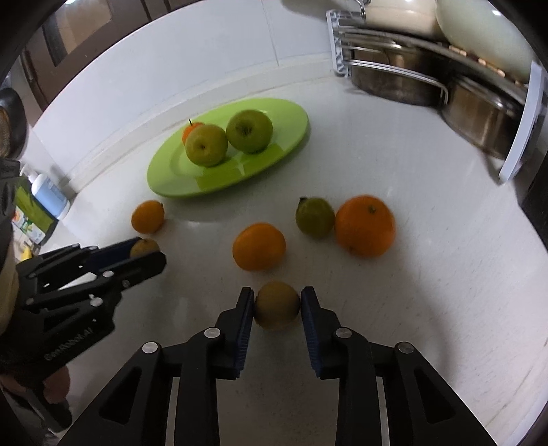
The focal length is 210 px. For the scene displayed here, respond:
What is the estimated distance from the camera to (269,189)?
0.192m

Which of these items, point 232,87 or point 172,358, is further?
point 232,87

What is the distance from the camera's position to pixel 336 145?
0.212 m

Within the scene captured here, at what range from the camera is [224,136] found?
203 mm

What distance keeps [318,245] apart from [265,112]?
0.225 m

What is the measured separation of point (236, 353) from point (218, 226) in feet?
0.413

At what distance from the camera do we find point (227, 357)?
69 millimetres

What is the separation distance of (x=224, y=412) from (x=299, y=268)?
0.368 ft

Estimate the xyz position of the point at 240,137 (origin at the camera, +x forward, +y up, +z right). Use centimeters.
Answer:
(19.5, 9.9, -3.7)

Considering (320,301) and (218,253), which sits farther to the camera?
(218,253)

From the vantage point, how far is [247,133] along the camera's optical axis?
0.632 ft

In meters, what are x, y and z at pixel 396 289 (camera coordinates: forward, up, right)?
(0.120, -0.035, 0.078)

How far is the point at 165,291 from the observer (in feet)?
0.504

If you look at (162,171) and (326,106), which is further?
(326,106)

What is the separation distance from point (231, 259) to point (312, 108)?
256mm

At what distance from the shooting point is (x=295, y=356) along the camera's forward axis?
0.365ft

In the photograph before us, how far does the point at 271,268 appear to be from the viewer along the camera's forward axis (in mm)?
147

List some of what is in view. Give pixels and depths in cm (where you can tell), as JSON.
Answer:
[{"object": "green plate", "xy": [171, 182], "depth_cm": 21.2}, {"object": "orange fruit", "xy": [148, 216], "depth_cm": 17.7}, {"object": "larger orange", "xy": [365, 226], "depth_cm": 11.6}, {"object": "green fruit", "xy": [314, 217], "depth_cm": 13.8}, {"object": "rack", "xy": [412, 74]}]
